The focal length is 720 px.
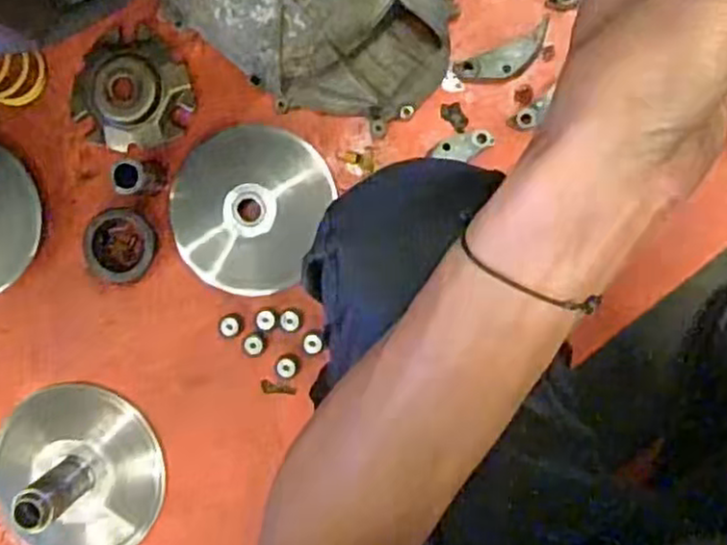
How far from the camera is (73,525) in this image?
2.473ft

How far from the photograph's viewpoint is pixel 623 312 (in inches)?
26.26

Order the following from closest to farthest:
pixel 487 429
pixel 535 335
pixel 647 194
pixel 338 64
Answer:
pixel 647 194 → pixel 535 335 → pixel 487 429 → pixel 338 64

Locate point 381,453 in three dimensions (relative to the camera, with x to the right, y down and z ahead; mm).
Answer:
(7, 74, 301)

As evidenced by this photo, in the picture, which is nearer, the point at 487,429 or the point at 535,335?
the point at 535,335

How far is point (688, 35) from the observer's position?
0.205m

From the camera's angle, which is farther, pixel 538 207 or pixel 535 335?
pixel 535 335

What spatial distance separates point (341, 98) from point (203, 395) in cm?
32.8

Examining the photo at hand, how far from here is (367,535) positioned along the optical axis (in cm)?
32.1

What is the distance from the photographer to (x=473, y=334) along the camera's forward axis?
0.867ft

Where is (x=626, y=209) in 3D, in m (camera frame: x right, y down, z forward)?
(0.084, -0.021, 0.237)

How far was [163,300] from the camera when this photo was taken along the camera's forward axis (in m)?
0.711

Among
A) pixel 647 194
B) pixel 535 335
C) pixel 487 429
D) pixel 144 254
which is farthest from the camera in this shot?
pixel 144 254

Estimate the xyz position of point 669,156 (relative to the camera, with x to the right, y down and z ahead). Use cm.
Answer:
(9.4, -3.6, 22.9)

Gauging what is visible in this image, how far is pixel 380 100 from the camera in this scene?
2.142ft

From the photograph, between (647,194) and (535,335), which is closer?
(647,194)

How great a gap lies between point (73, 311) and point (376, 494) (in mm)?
518

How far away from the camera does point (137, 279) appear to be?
0.704 metres

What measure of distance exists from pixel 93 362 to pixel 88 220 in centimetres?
15.4

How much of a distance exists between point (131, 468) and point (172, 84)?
15.50 inches

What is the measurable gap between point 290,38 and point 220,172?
14.8 cm

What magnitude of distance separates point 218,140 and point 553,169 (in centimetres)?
49.5

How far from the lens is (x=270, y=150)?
0.673m
